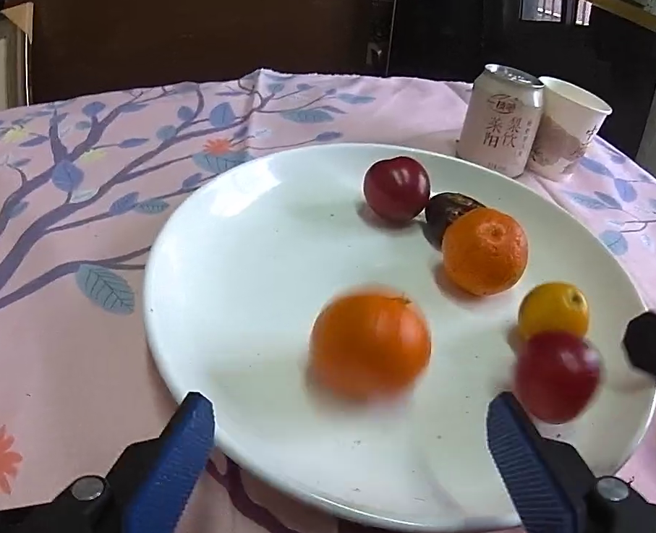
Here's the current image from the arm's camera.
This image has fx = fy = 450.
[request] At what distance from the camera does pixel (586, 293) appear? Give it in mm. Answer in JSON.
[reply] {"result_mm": 232}
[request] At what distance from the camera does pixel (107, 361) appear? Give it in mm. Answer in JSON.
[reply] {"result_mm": 184}
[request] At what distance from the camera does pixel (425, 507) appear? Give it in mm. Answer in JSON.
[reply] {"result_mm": 124}
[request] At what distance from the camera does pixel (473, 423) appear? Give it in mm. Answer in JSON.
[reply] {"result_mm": 172}
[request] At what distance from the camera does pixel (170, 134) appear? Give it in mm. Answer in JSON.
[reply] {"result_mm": 359}
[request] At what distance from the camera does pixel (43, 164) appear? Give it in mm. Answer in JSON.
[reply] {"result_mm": 311}
